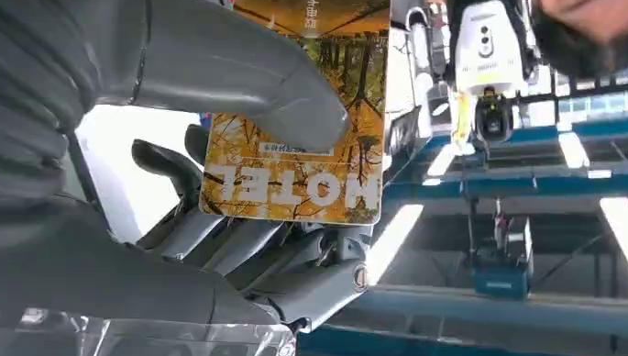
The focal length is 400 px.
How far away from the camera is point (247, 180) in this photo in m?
0.12

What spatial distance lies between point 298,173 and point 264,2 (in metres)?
0.06

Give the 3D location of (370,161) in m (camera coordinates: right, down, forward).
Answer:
(0.017, -0.005, 0.120)

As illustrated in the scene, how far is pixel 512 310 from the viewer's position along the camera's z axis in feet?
5.51

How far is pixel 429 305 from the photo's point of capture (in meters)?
1.85

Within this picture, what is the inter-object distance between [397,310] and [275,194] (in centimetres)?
197.8

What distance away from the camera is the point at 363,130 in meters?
0.12

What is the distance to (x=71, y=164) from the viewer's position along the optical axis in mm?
2424

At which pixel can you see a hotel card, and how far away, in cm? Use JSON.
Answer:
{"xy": [365, 116], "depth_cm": 12.2}

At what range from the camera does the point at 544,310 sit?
1.63 meters

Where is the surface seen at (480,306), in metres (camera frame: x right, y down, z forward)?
(0.759, 0.586, 1.738)

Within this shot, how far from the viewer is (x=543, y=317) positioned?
1.63 m

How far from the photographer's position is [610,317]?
153.2 cm

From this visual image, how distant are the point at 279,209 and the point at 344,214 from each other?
1.9cm
